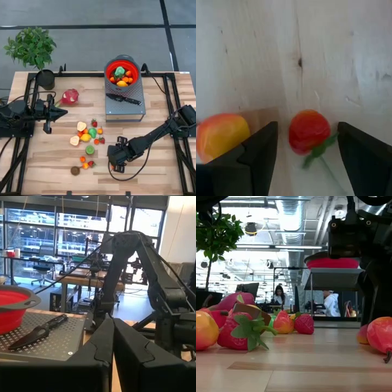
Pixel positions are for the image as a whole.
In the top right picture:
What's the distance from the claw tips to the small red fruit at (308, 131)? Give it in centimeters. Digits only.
0.7
